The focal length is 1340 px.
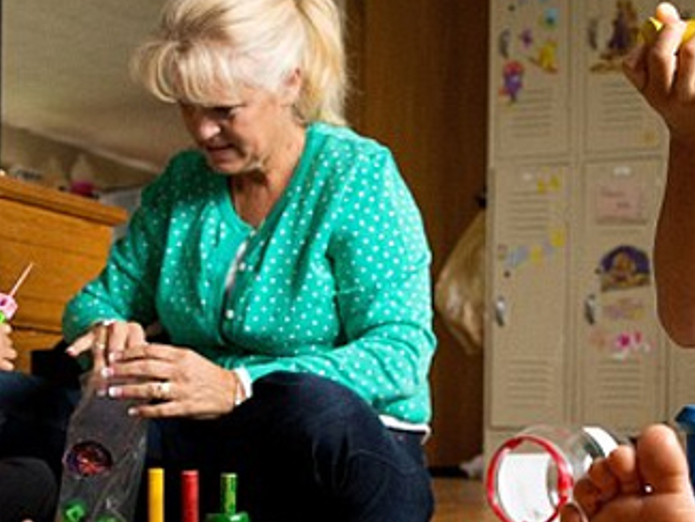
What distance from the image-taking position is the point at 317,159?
181cm

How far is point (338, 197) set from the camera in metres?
1.75

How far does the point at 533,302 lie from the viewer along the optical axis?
143 inches

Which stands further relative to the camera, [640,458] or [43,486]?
[43,486]

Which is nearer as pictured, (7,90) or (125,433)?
(125,433)

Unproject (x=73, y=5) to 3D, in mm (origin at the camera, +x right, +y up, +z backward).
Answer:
(-1202, 1130, -6129)

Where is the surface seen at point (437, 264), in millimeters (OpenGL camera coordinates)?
(279, -10, -4144)

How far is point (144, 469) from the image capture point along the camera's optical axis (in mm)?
1736

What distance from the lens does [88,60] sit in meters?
7.09

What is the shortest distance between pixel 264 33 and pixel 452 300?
222 centimetres

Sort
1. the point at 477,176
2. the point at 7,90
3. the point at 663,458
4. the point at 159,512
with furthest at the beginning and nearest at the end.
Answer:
the point at 7,90 > the point at 477,176 > the point at 159,512 > the point at 663,458

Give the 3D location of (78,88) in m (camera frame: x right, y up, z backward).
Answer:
(-1.48, 0.95, -7.66)

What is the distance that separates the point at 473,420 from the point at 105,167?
645cm

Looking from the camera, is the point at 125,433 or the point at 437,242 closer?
the point at 125,433

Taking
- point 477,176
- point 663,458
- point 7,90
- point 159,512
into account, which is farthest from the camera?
point 7,90

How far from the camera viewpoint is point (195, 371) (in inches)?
62.7

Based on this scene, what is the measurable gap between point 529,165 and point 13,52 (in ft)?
13.0

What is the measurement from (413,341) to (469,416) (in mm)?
2287

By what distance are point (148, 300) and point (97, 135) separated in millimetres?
7278

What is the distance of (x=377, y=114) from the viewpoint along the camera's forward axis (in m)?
4.25

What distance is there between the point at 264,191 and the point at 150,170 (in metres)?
8.60

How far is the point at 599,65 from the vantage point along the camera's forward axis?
3.60m

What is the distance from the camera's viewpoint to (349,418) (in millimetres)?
1635
